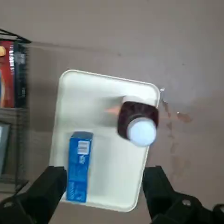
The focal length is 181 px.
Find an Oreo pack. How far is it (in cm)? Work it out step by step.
Location: (79, 165)
Edges: (74, 201), (81, 131)
Size in pixels = sqrt((81 - 74)^2 + (201 - 131)^2) = 70 px
True size: about 18.4 cm
Distance = focal length * true size / size in pixels = 181 * 18.4 / 70 = 47.6 cm
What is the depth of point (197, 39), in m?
0.461
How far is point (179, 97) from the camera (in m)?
0.486
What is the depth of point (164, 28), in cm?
45.8
